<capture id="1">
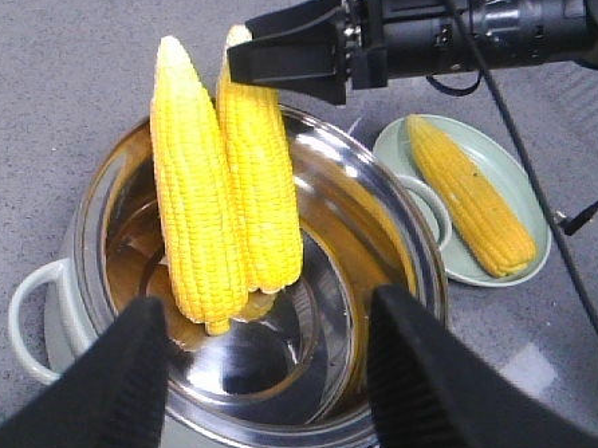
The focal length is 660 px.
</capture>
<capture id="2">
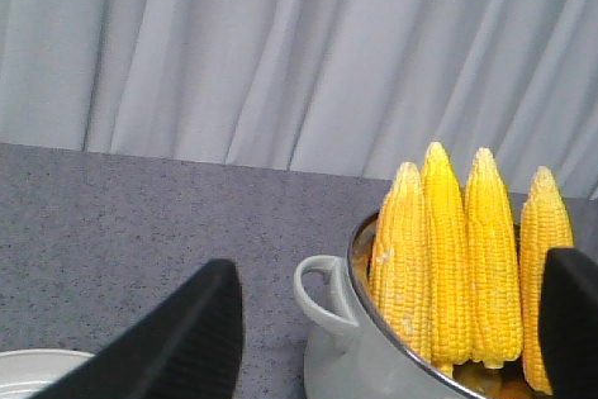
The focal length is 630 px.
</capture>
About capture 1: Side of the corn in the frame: right.
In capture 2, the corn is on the right.
